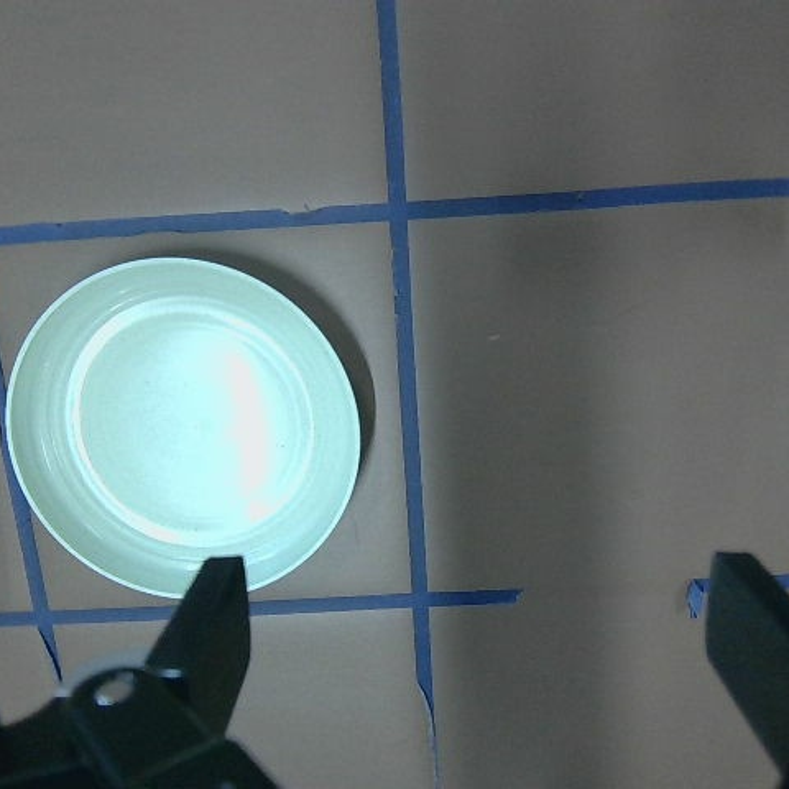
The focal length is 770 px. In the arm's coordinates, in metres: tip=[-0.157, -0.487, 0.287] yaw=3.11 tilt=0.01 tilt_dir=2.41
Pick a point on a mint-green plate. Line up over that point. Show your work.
Mint-green plate: pixel (183, 423)
Going straight down, the gripper lands at: (447, 352)
Gap right in the picture: about -0.154 m
Gap up in the picture: about -0.040 m
Picture right, in the arm's axes = (cos(yaw), sin(yaw)) = (cos(3.11), sin(3.11)) = (-1.000, 0.032)
Picture up, in the arm's axes = (-sin(yaw), cos(yaw)) = (-0.032, -1.000)
Move = gap right * picture right + gap up * picture up = -0.154 * (-1.000, 0.032) + (-0.040) * (-0.032, -1.000) = (0.155, 0.035) m
Target = tip + move = (-0.157, -0.487) + (0.155, 0.035) = (-0.002, -0.452) m
Length of the move = sqrt(0.155^2 + 0.035^2) = 0.159 m
Lined up before the move (within 0.02 m)? 0.159 >= 0.02, so no
